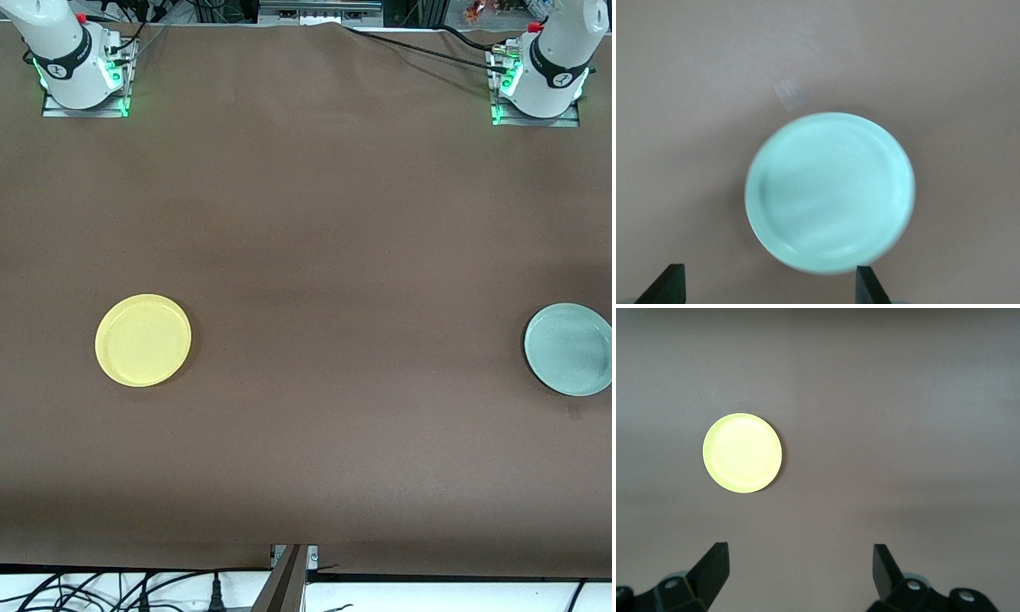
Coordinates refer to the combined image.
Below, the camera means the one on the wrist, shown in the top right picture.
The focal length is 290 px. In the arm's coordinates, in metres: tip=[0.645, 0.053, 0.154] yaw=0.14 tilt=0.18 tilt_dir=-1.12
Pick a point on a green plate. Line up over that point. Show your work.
Green plate: at (831, 192)
Where the gripper would land: (771, 184)
Error right in the picture: about 0.064 m
Error up in the picture: about -0.012 m
Picture right, in the arm's axes = (cos(yaw), sin(yaw)) = (cos(0.14), sin(0.14)) = (0.990, 0.140)
Picture up, in the arm's axes = (-sin(yaw), cos(yaw)) = (-0.140, 0.990)
Move = error right * picture right + error up * picture up = 0.064 * (0.990, 0.140) + (-0.012) * (-0.140, 0.990) = (0.065, -0.003) m
New position = tip + move = (0.645, 0.053) + (0.065, -0.003) = (0.710, 0.050) m
Distance to move = sqrt(0.065^2 + (-0.003)^2) = 0.065 m
Lined up before the move (within 0.02 m)? 0.065 >= 0.02, so no
